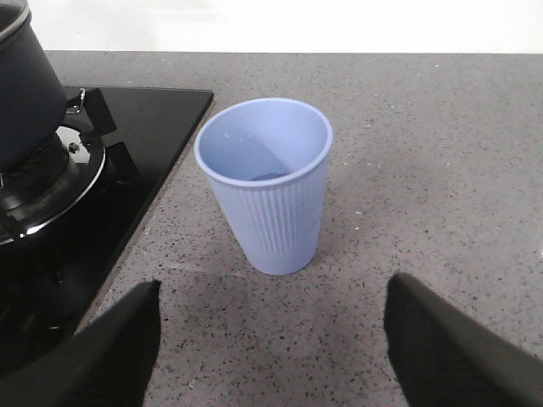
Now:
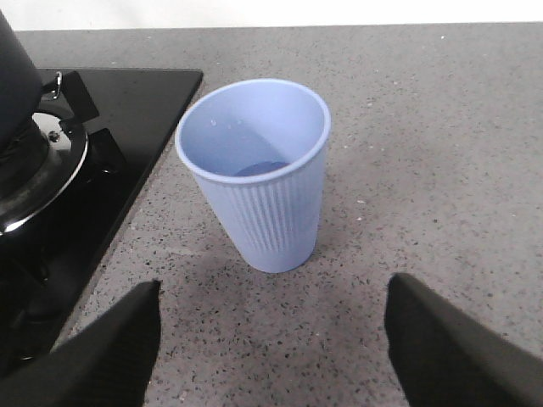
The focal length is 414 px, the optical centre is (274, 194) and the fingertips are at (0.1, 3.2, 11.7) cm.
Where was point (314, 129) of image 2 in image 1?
[317, 143]
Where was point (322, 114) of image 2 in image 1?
[325, 130]
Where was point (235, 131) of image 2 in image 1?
[246, 144]
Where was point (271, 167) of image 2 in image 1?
[277, 176]
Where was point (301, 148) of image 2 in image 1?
[305, 160]
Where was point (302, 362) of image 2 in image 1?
[302, 355]
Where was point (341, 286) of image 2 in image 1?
[339, 288]
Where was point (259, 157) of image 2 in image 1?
[266, 168]
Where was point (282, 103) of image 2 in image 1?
[289, 119]
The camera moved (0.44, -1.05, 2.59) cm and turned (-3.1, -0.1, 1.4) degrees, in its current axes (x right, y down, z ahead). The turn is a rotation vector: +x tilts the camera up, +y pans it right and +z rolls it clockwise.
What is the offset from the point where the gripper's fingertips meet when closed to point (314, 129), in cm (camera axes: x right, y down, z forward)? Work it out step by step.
In image 1: (317, 143)
Lens distortion: small
Without the rotation = (317, 143) rotated by (3.1, 0.1, -1.4) degrees = (317, 119)
Disparity in y = 119 - 129 = -10 px
Pixels from centre = 119 - 194 = -75 px
Depth = (focal length * move down - pixels from centre * move ahead) / disparity = (414 * (-1.05) - (-75) * 2.59) / (-10) = (-434.7 - (-194.25)) / (-10) = -240.45 / (-10) = 24.0 cm
Right of the camera = (x - centre x) * depth / focal length = (314 - 274) * 24.0 / 414 = 2.3 cm
Down from the camera = (y - centre y) * depth / focal length = (129 - 194) * 24.0 / 414 = -3.8 cm
From the fingertips = (right, down, depth) - fingertips = (2.3, -3.8, 24.0) - (0.1, 3.2, 11.7) = (2.2, -7.0, 12.3) cm
Would closing now pinch that exact spot? no
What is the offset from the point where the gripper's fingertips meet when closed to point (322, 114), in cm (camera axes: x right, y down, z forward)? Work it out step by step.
In image 1: (325, 130)
Lens distortion: small
Without the rotation = (325, 130) rotated by (3.1, 0.1, -1.4) degrees = (324, 106)
Disparity in y = 106 - 114 = -8 px, too small to triangulate
Estimated depth: about 21.7 cm
Right of the camera = (x - centre x) * depth / focal length = (322 - 274) * 21.7 / 414 = 2.5 cm
Down from the camera = (y - centre y) * depth / focal length = (114 - 194) * 21.7 / 414 = -4.2 cm
From the fingertips = (right, down, depth) - fingertips = (2.5, -4.2, 21.7) - (0.1, 3.2, 11.7) = (2.4, -7.4, 10.0) cm
Would closing now pinch that exact spot? no
